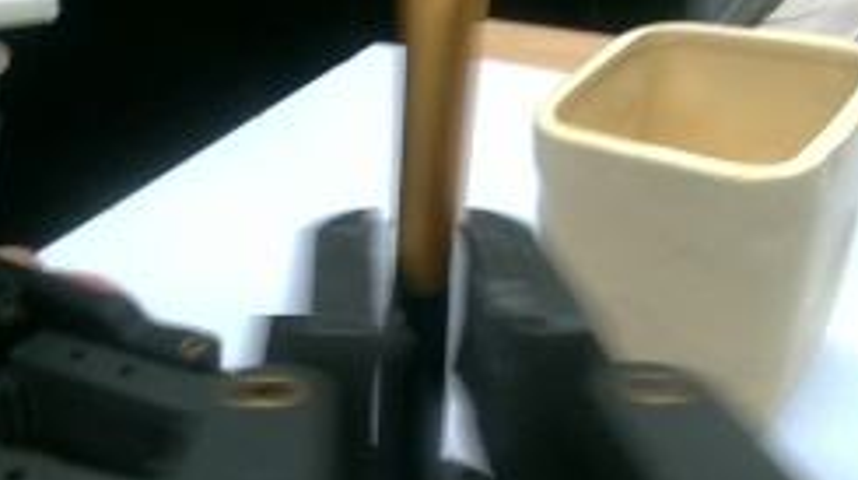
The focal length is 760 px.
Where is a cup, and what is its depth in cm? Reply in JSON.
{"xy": [709, 194], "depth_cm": 19.7}
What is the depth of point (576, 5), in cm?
138.2
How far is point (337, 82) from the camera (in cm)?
54.7
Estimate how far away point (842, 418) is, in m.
0.259
